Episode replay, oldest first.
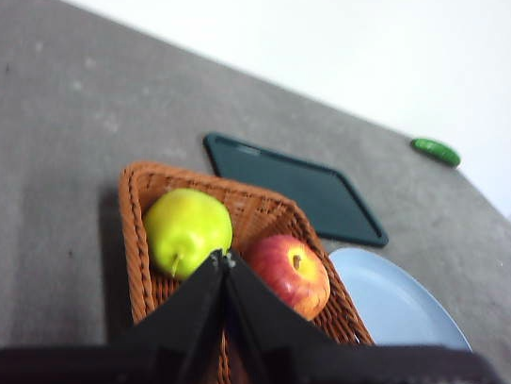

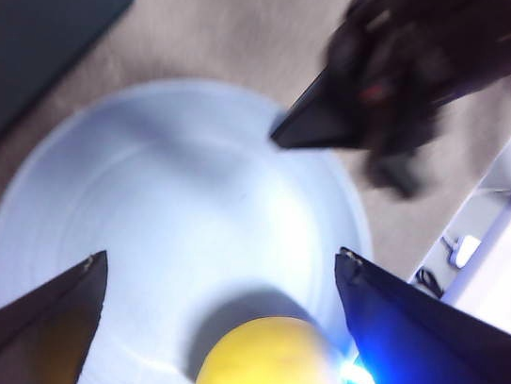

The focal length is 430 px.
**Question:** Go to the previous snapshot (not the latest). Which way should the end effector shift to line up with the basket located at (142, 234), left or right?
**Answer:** left

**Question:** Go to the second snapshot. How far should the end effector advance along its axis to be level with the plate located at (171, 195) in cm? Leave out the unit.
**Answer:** 19.3

